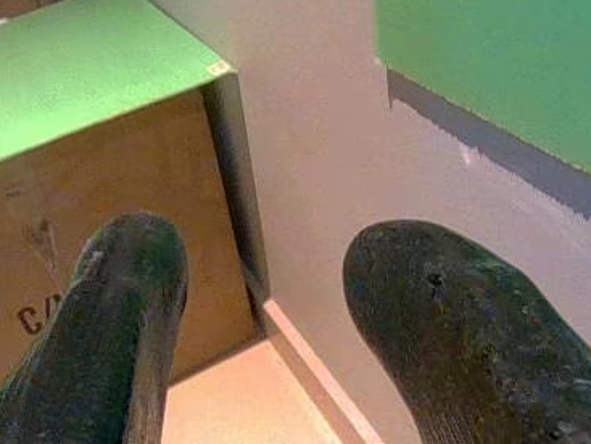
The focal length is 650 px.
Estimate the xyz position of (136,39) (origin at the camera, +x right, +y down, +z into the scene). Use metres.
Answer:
(-0.209, -0.239, 0.830)

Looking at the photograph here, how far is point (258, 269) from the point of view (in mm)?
960

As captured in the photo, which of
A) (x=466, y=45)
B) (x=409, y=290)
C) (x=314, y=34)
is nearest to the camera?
(x=409, y=290)

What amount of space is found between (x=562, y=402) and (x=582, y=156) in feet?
0.870

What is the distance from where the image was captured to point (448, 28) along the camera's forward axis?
35.1 cm

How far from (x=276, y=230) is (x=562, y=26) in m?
0.578

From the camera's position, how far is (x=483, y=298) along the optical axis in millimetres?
75

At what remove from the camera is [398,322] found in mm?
89

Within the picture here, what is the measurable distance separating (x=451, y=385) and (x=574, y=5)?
0.799 ft

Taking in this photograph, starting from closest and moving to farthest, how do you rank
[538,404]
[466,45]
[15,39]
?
1. [538,404]
2. [466,45]
3. [15,39]

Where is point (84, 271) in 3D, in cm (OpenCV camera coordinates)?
(-2.7, 0.6, 8.2)

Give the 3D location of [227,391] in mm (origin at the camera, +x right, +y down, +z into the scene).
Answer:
(-104, 256, 983)

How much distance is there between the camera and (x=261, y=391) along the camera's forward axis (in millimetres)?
976

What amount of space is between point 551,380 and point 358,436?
0.802m

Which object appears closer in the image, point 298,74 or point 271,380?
point 298,74

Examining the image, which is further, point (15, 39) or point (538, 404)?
point (15, 39)

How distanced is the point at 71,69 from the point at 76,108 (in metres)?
0.106

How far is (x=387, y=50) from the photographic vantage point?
16.26 inches

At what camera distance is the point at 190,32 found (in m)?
0.831

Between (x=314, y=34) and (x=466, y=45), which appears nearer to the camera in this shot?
(x=466, y=45)

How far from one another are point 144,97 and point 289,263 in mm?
279

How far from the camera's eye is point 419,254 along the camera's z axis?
0.287 ft

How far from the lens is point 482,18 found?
324 millimetres
